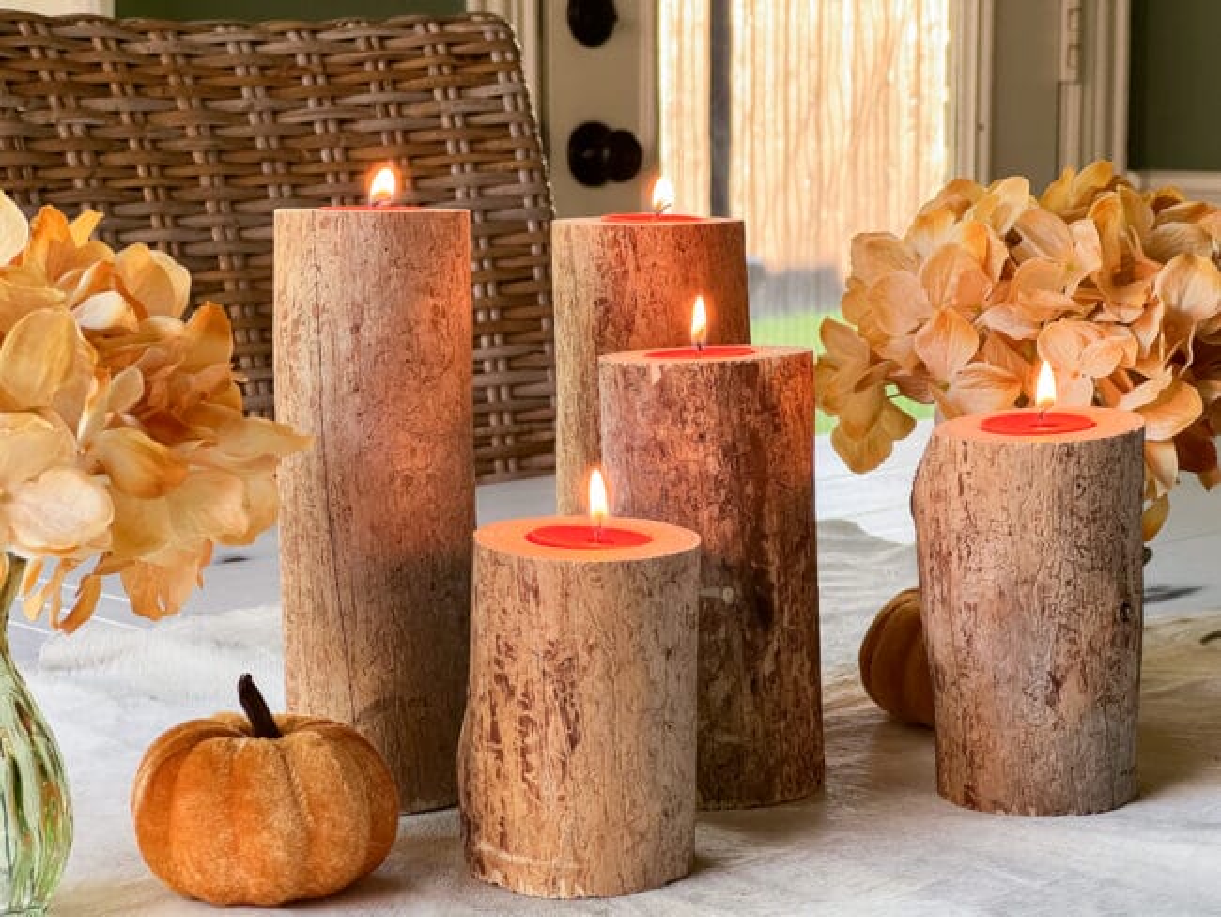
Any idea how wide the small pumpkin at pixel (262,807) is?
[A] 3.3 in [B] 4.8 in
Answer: [A]
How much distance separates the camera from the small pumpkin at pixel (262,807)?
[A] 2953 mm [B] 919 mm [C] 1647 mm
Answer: [B]
